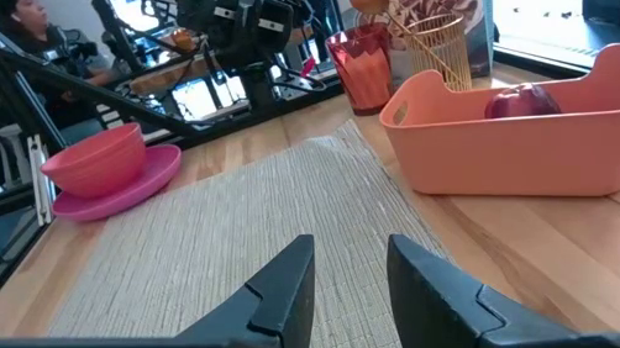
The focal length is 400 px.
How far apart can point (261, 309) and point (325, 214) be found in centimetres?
33.3

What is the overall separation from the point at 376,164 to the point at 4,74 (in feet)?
1.875

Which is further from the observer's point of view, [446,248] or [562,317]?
[446,248]

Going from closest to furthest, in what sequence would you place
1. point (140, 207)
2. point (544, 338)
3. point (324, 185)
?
point (544, 338), point (324, 185), point (140, 207)

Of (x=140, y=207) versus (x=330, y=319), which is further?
(x=140, y=207)

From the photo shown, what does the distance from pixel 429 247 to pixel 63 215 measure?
485mm

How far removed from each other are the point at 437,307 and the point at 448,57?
0.543m

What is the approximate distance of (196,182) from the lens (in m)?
0.568

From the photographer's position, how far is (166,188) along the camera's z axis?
1.915 feet

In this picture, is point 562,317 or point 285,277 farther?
point 562,317

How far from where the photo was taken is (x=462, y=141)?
0.311 metres

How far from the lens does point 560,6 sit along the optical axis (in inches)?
142.88

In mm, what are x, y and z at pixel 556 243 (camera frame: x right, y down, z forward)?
(175, 49, 274)

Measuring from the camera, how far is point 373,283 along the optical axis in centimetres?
29.4

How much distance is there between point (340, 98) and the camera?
2.332 feet

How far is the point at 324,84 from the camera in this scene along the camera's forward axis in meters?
0.727

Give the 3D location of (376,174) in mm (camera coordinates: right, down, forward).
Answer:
(72, 1, 433)

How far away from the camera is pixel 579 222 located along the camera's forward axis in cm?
28.4

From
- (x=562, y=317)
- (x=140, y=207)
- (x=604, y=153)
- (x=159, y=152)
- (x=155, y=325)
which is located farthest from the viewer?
(x=159, y=152)

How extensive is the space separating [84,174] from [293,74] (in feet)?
1.302

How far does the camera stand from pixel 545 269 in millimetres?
257

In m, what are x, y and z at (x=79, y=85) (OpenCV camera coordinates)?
(-0.368, -0.141, 0.650)

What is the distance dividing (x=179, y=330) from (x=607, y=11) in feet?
12.993
